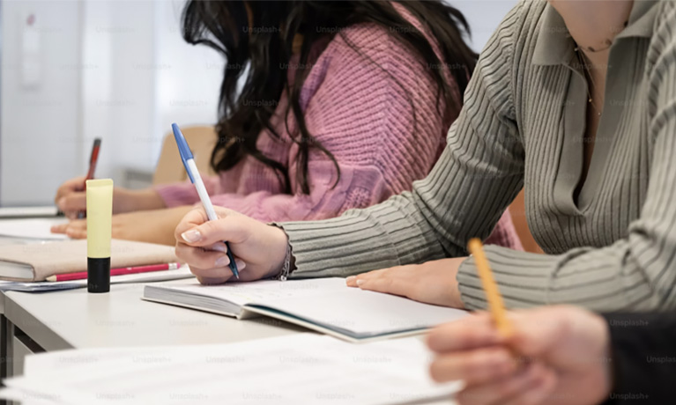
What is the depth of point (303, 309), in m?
0.777
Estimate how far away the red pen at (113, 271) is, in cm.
103.8
